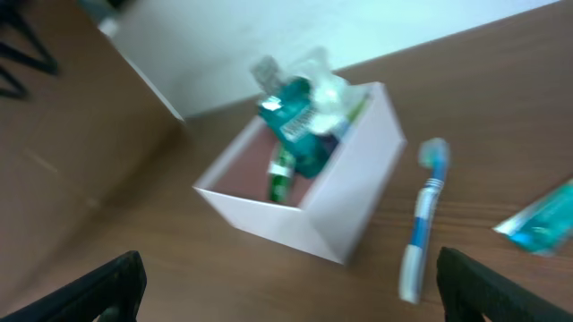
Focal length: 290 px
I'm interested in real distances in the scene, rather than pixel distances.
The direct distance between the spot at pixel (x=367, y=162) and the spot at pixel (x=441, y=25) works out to 37 cm.
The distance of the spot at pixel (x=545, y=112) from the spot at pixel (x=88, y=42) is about 114 cm.
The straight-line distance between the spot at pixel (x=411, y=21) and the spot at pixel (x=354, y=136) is 38 cm.
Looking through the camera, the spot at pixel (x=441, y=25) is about 52 cm away.
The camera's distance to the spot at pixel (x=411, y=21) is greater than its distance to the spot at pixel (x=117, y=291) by 46 cm.
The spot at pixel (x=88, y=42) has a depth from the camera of 92 cm.
